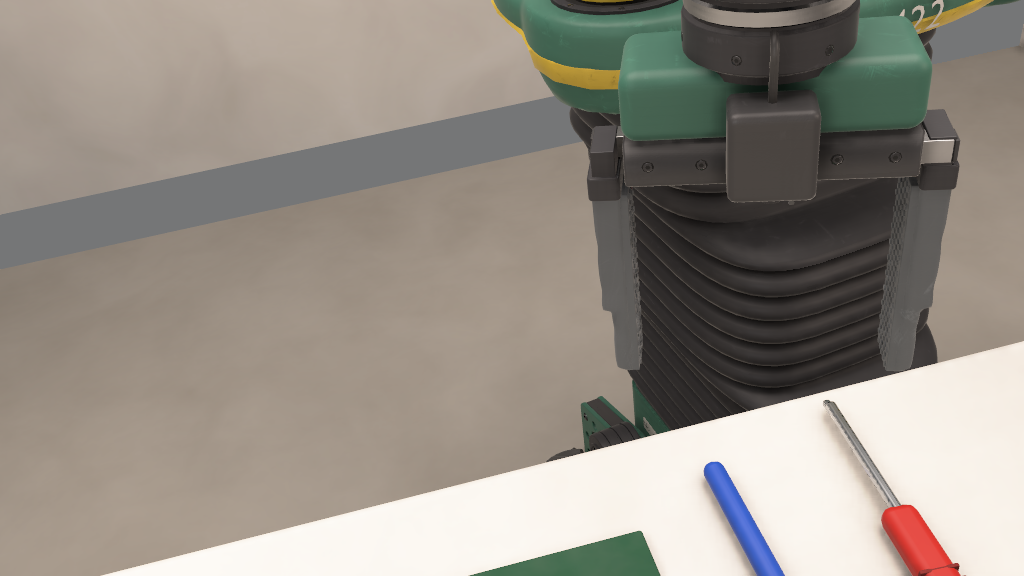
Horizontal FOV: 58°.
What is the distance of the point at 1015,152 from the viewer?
7.832ft

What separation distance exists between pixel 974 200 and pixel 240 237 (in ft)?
6.225

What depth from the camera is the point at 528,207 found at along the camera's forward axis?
2.481m

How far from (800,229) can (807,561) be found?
40.2cm

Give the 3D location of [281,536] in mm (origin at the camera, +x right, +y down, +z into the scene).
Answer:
(-182, 196, 728)

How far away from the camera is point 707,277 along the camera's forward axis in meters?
0.986

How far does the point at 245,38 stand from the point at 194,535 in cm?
157.9

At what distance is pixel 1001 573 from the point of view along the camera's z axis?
0.621m

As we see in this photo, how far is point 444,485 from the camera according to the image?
1716 mm

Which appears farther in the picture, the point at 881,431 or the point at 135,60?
the point at 135,60

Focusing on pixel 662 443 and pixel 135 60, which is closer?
pixel 662 443

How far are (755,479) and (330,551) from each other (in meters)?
0.332

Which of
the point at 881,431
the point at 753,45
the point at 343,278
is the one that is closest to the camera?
the point at 753,45

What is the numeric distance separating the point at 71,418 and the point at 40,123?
3.725ft

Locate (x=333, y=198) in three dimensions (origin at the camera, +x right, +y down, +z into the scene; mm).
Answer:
(-514, -258, 2662)

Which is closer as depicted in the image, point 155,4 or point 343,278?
point 343,278

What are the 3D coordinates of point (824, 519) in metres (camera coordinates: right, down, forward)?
(0.228, 0.169, 0.674)

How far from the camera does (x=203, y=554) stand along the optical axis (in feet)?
2.374

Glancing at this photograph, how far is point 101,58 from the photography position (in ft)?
8.733

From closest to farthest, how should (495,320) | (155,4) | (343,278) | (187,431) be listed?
(187,431) → (495,320) → (343,278) → (155,4)

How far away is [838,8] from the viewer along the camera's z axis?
12.50 inches

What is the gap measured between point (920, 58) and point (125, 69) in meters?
2.744

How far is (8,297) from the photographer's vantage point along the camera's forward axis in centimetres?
245.4
